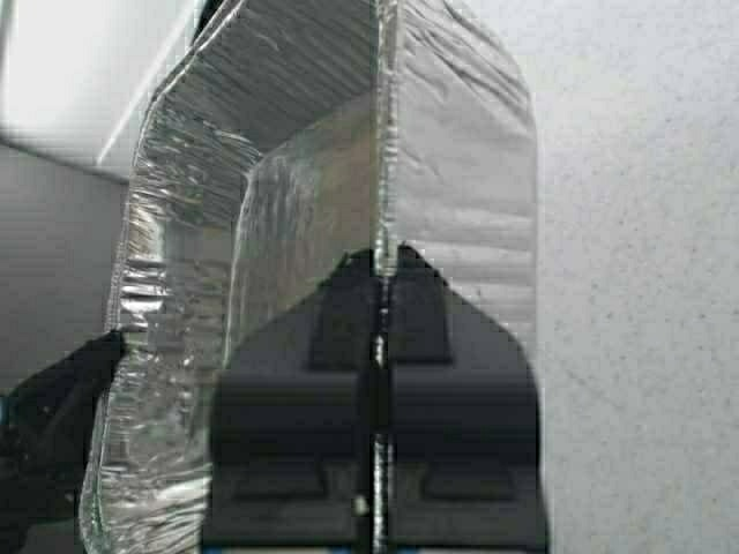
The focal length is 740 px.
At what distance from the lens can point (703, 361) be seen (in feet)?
0.71

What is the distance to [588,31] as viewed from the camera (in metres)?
0.31

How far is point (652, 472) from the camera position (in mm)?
224

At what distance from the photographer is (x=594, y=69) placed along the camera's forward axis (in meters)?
0.30

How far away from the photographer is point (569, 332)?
0.27 metres

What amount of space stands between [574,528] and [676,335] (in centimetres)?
7.3

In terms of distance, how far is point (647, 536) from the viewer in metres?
0.22

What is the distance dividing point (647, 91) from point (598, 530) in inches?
6.02

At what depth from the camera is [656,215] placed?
249mm

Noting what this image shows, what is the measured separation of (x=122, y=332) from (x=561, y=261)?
24.6 cm

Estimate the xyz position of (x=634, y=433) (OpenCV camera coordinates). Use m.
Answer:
(0.074, 0.055, 0.233)

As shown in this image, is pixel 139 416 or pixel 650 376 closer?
pixel 650 376

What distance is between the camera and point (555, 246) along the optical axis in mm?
290

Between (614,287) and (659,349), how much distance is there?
3.1 centimetres

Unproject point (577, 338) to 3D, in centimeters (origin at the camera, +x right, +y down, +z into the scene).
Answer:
(6.3, 2.9, 26.6)

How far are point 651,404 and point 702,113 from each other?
9.6 cm

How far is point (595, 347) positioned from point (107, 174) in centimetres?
134.2

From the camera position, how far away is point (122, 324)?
1.319 feet

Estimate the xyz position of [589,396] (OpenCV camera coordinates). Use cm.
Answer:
(6.4, 4.7, 25.4)

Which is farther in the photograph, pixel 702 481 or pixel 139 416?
pixel 139 416
